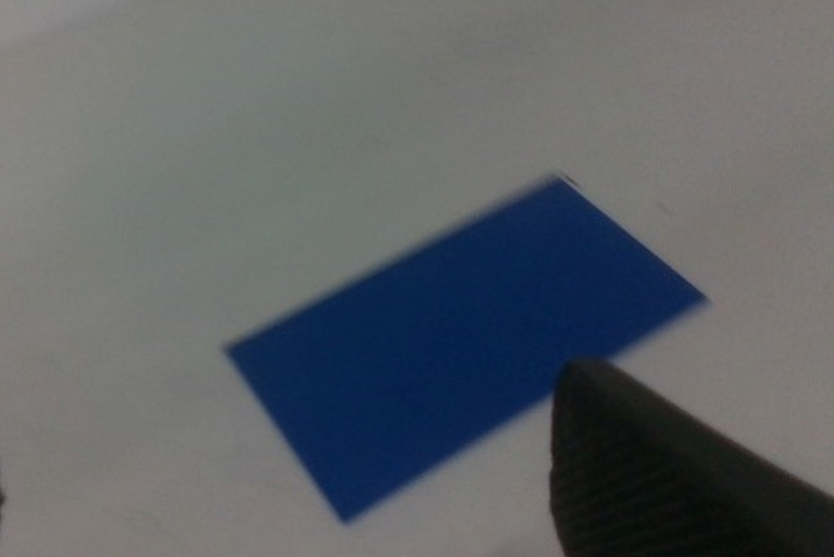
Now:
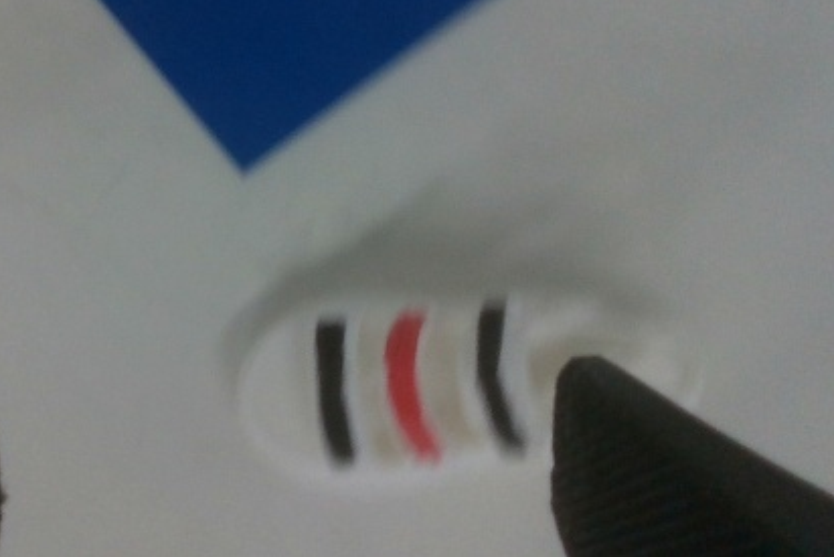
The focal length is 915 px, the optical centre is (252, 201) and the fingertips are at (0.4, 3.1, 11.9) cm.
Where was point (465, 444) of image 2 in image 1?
out of view
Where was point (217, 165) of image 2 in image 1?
[322, 515]
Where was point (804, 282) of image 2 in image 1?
out of view
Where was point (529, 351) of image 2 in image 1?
out of view
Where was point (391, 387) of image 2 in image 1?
out of view
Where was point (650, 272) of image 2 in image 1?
out of view
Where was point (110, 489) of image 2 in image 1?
out of view
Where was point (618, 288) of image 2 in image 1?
out of view
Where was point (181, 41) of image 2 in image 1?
[301, 412]
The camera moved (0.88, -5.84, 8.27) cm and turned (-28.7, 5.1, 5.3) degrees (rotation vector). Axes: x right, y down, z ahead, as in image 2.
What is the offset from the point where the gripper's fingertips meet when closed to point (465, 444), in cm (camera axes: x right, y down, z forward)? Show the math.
Same point in image 1: out of view, so can't triangulate
Depth ≈ 27.9 cm
Right of the camera = (x − centre x) × depth ÷ focal length = (465 − 252) × 27.9 ÷ 915 = 6.5 cm
Down from the camera = (y − centre y) × depth ÷ focal length = (444 − 201) × 27.9 ÷ 915 = 7.4 cm
Offset = (right, down, depth) − fingertips = (6.5, 7.4, 27.9) − (0.4, 3.1, 11.9) = (6.1, 4.3, 16.0) cm
Would the fingertips close on that exact spot? no
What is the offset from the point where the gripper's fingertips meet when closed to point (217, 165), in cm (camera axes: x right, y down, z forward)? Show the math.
Same point in image 1: (322, 515)
Lens distortion: small
With the camera's turn undone = (322, 515) rotated by (28.7, -5.1, -5.3) degrees = (244, 40)
Disparity in y = 40 − 165 = -125 px
Pixels from centre = 40 − 201 = -161 px
Depth = (focal length × move down − pixels from centre × move ahead) ÷ disparity = (915 × (-5.84) − (-161) × 8.27) ÷ (-125) = (-5343.6 − (-1331.47)) ÷ (-125) = -4012.13 ÷ (-125) = 32.1 cm
Right of the camera = (x − centre x) × depth ÷ focal length = (217 − 252) × 32.1 ÷ 915 = -1.2 cm
Down from the camera = (y − centre y) × depth ÷ focal length = (165 − 201) × 32.1 ÷ 915 = -1.3 cm
Offset = (right, down, depth) − fingertips = (-1.2, -1.3, 32.1) − (0.4, 3.1, 11.9) = (-1.6, -4.4, 20.2) cm
Would the fingertips close on that exact spot? no
